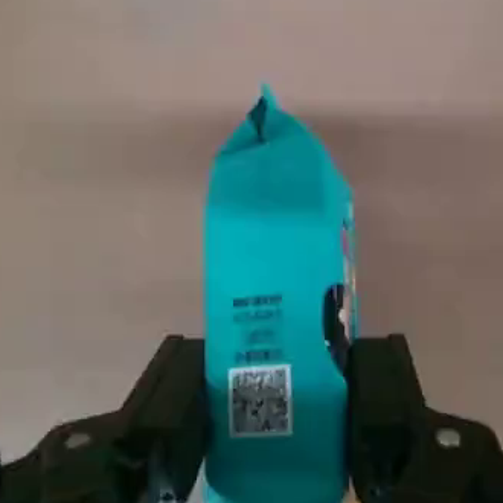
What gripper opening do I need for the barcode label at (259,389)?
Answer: About 1.2 cm
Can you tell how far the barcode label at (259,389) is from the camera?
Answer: About 11.6 cm
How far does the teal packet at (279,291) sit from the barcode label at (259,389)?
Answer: About 1.9 cm
